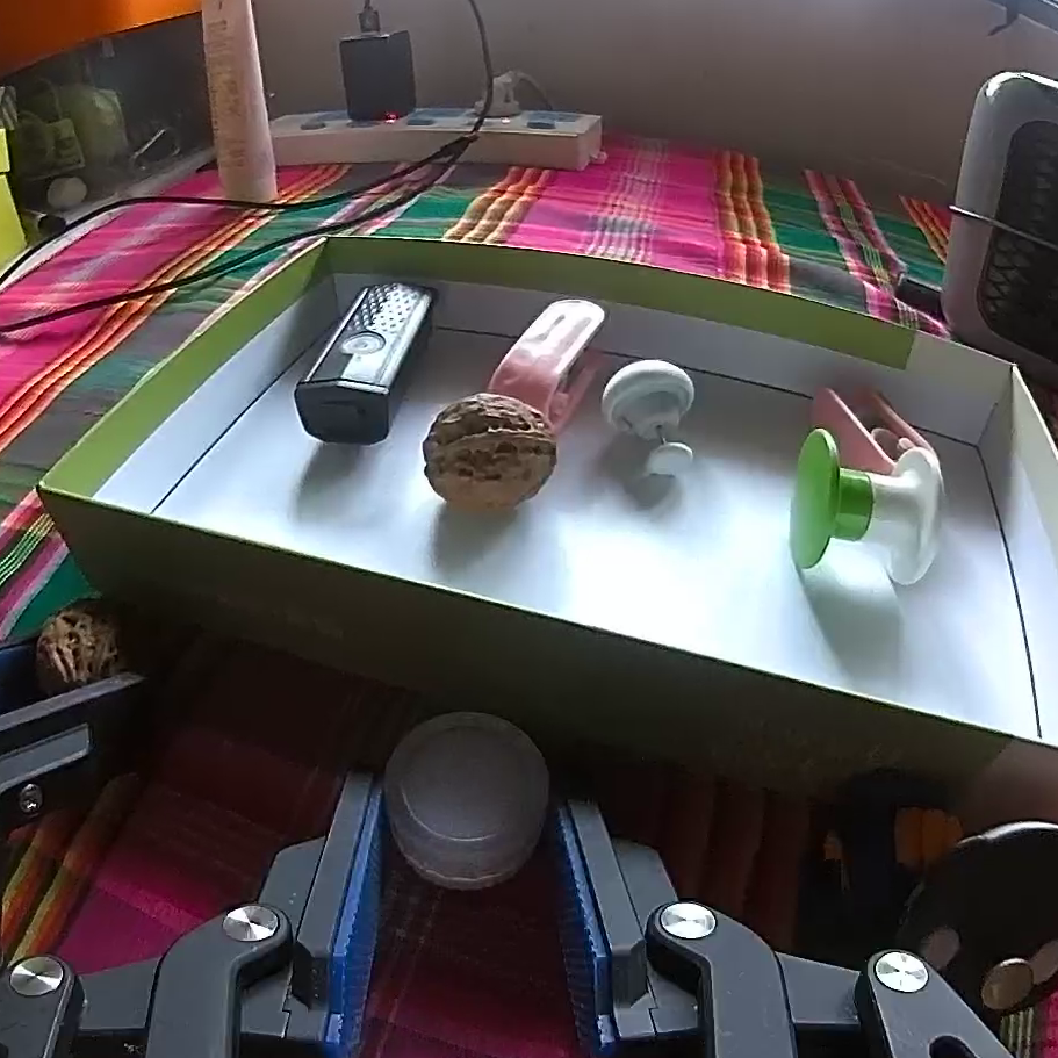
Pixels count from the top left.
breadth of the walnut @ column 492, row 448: 3.1cm.
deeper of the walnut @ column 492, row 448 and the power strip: The power strip.
